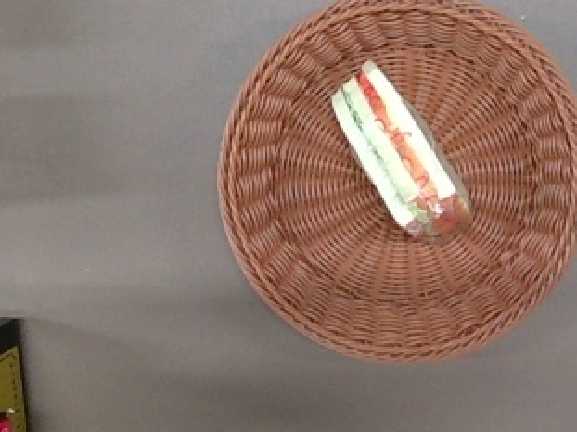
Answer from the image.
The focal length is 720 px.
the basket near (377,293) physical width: 29 centimeters.
